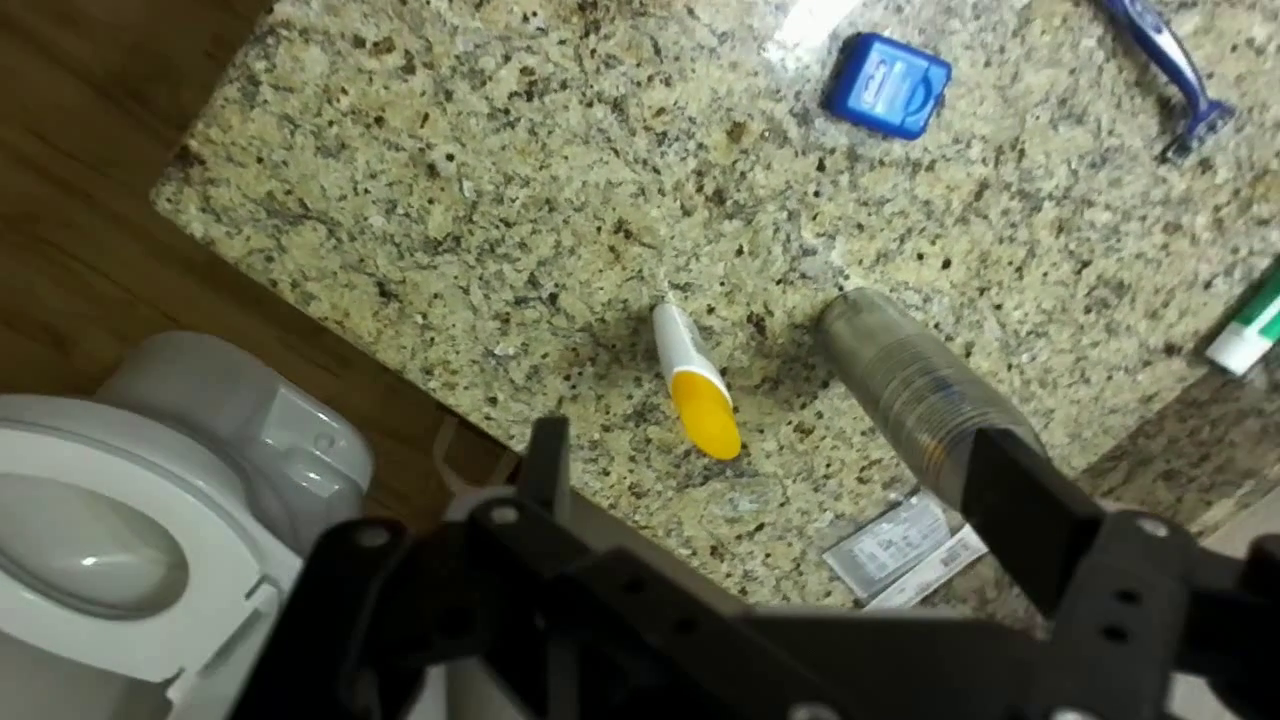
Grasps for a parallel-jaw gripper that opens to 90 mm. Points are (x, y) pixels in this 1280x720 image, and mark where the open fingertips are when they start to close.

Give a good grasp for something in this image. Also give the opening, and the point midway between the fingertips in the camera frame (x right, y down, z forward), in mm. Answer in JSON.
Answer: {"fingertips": [[668, 429], [733, 364]], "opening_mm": 43, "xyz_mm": [28, 16, 340]}

